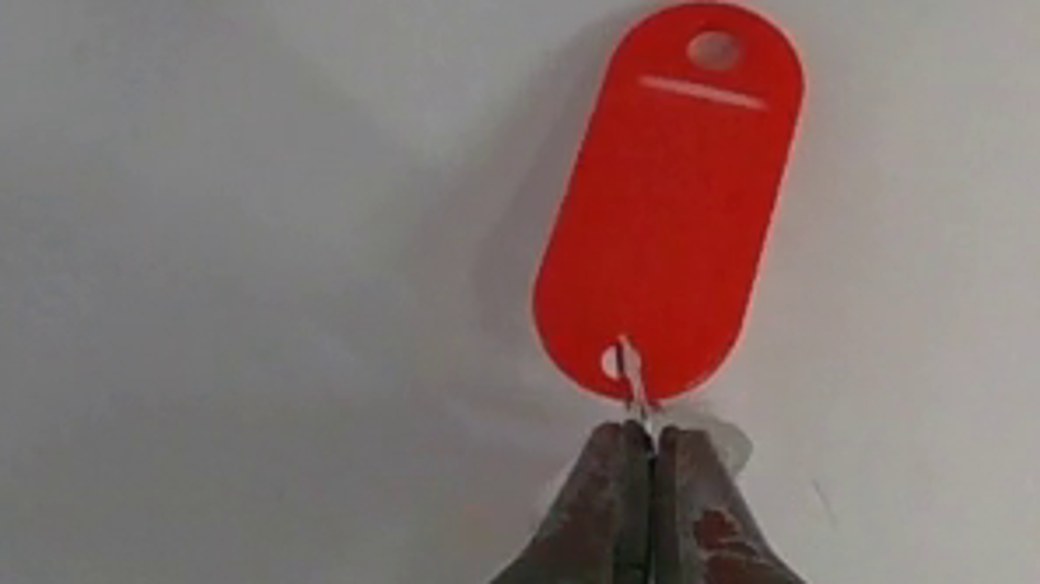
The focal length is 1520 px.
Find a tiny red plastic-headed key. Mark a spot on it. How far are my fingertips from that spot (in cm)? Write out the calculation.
Where the fingertips would meet: at (651, 467), depth ~ 14.9 cm
Tiny red plastic-headed key: at (667, 208), depth ~ 16.6 cm
Ahead = object depth - fingertip depth = 16.6 - 14.9 = 1.7 cm
Right of the fingertips ~ 0.1 cm
Down from the fingertips ~ -2.6 cm
Distance = sqrt(ahead**2 + right**2 + down**2) = sqrt(1.7**2 + 0.1**2 + (-2.6)**2) = 3.1 cm
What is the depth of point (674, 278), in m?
0.17
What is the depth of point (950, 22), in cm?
17.1
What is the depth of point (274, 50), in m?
0.18
